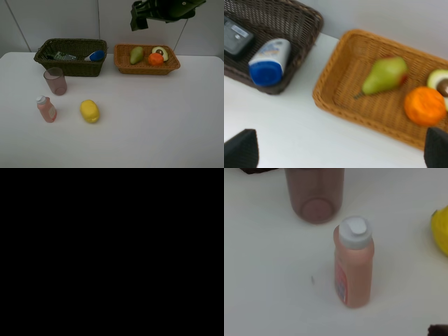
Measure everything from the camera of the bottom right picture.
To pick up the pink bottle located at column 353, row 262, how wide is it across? 4 centimetres.
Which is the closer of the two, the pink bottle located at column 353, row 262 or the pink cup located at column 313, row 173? The pink bottle.
